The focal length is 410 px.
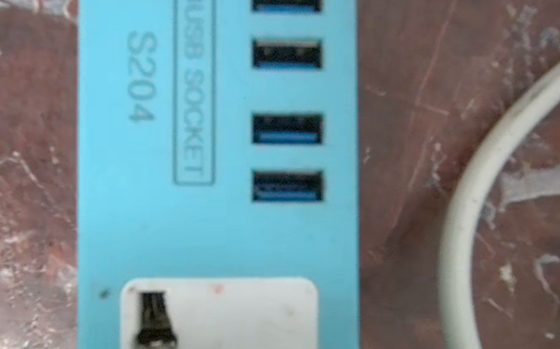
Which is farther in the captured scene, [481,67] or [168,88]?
[481,67]

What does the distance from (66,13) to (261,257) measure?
0.253 feet

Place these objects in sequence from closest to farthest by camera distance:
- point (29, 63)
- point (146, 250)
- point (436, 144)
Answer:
point (146, 250)
point (29, 63)
point (436, 144)

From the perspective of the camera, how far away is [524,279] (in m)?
0.128

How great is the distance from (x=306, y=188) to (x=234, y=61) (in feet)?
0.079

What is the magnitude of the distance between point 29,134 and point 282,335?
7.9 cm

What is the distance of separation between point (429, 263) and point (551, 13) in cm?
6.9

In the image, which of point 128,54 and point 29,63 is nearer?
point 128,54

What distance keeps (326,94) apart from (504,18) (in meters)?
0.073

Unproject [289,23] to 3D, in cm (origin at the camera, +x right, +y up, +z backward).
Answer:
(0.1, 2.4, -7.8)

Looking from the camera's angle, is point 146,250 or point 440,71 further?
point 440,71

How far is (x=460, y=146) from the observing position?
12.3cm

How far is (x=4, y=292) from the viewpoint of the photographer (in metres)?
0.097

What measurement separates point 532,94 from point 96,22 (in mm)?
111

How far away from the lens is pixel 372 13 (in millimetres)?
118

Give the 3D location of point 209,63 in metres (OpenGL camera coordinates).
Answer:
(-0.013, 0.018, -0.074)

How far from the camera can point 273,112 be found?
0.075m

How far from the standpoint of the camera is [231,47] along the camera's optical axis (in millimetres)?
75

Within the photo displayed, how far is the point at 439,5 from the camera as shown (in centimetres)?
12.2

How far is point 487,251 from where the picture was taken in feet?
0.412

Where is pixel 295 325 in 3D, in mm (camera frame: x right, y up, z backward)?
(2, -24, -69)

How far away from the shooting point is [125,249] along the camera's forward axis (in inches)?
2.58

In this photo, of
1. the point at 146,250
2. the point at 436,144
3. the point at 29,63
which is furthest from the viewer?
the point at 436,144
